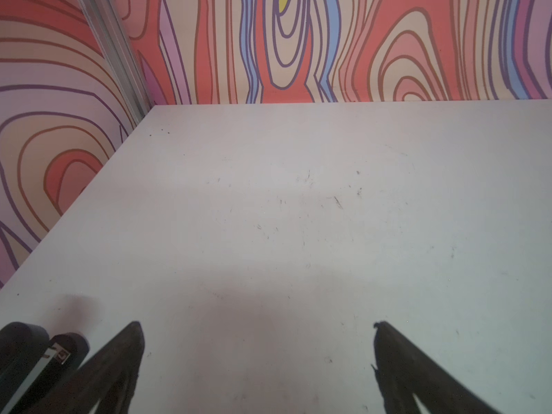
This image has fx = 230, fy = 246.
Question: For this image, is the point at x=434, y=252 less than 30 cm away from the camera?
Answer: yep

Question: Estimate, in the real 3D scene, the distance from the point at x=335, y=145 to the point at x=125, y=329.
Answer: 29.5 cm

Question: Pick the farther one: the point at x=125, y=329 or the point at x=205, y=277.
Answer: the point at x=205, y=277

